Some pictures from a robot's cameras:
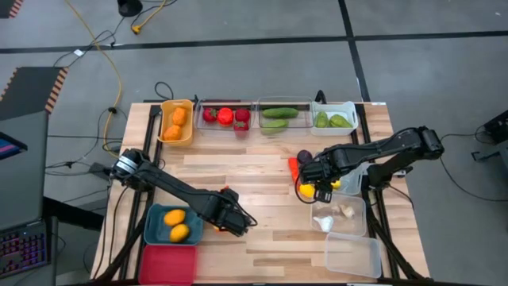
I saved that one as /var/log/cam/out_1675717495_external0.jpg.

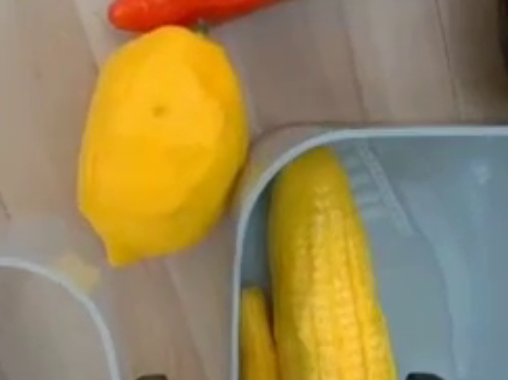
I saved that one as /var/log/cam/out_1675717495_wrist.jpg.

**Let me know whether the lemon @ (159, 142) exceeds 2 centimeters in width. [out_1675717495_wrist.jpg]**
Yes.

